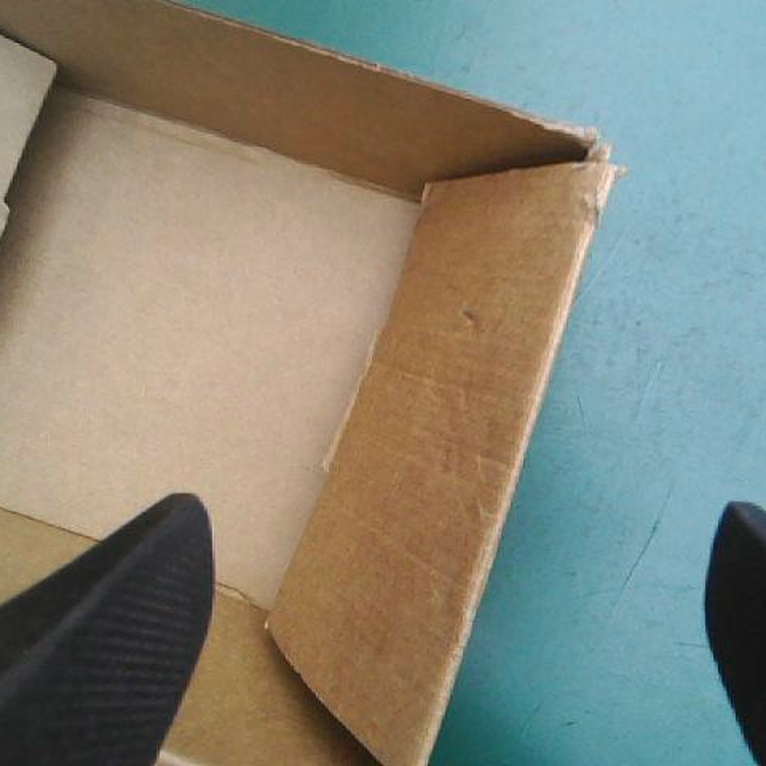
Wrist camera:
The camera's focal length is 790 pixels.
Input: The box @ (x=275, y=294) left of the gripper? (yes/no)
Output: yes
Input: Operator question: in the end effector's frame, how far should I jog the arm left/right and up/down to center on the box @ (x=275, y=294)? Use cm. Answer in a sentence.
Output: Go 7.7 centimeters left and 2.4 centimeters down.
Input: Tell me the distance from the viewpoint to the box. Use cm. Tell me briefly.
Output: Close to 33.1 centimeters.
